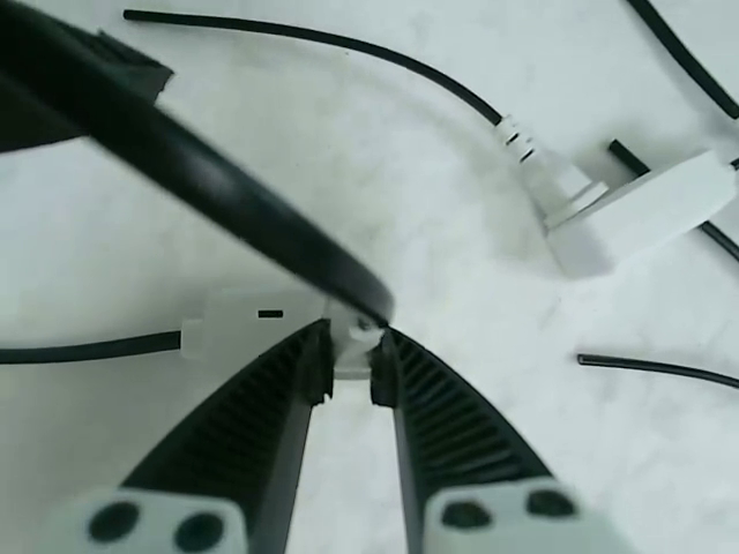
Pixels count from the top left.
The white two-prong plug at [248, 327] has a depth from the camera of 0.143 meters.
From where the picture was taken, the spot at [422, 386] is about 0.110 meters away.
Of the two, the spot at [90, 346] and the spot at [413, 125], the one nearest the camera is the spot at [90, 346].
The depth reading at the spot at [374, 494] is 0.160 meters.
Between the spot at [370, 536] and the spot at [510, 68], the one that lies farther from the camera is the spot at [510, 68].
